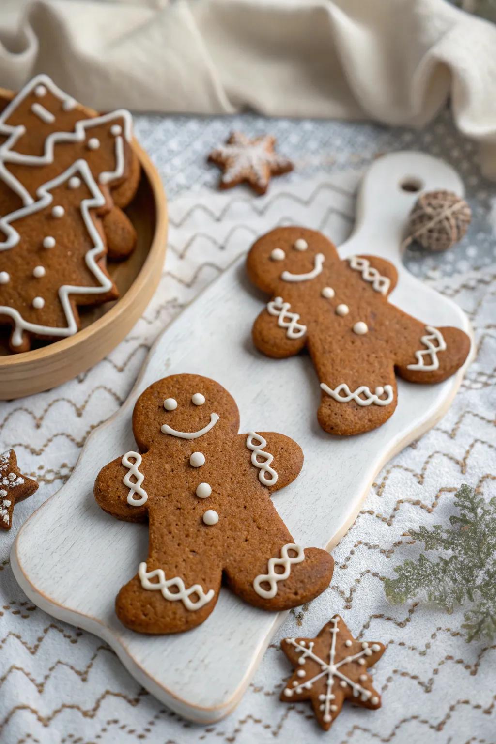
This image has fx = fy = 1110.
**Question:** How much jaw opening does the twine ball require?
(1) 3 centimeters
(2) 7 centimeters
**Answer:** 1

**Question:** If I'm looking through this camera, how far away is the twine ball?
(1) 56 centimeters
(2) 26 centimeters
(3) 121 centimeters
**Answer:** 1

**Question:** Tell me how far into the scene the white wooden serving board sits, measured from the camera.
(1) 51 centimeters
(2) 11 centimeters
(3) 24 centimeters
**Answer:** 1

